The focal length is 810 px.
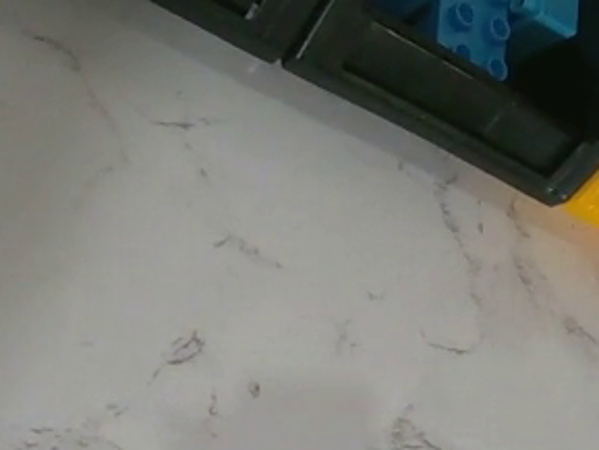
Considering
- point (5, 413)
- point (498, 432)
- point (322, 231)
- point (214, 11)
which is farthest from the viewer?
point (498, 432)

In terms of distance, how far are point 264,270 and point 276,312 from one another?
0.01 metres

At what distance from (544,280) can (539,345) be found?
0.03m

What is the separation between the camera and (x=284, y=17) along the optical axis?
0.24 metres

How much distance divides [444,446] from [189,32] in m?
0.17

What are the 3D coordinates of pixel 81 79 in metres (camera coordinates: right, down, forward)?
(-0.065, -0.043, 0.247)

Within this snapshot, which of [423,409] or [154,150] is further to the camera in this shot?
[423,409]

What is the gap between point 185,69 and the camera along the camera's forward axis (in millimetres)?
266

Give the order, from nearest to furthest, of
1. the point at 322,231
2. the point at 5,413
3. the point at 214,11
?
1. the point at 5,413
2. the point at 214,11
3. the point at 322,231

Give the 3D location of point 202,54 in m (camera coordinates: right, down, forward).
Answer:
(-0.032, -0.055, 0.270)

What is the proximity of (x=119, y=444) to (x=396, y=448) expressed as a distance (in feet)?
0.33

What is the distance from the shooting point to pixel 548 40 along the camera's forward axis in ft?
1.03

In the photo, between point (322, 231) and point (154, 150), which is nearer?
point (154, 150)

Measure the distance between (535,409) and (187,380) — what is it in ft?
0.48

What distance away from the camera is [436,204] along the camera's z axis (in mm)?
308

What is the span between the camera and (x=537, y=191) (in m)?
0.30

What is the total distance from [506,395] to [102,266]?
163 mm

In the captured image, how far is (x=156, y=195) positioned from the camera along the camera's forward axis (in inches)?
9.92

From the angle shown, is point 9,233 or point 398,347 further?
point 398,347

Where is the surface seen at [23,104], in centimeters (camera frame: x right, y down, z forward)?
(-8.0, -3.4, 23.7)

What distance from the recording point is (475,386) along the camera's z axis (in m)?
0.30

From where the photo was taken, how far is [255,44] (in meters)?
0.24

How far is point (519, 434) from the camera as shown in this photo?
308 mm
